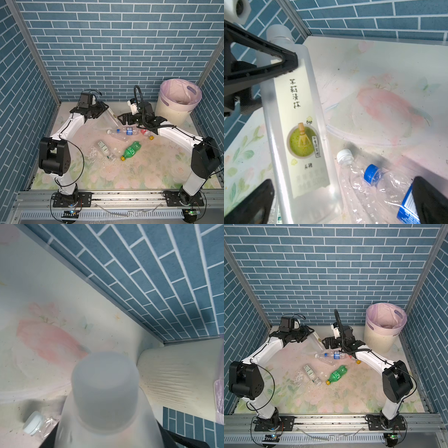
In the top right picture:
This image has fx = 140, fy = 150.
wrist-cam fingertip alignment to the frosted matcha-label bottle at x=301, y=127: 3.7 centimetres to the left, then 0.8 centimetres up.
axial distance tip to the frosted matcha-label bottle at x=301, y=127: 5.0 centimetres.
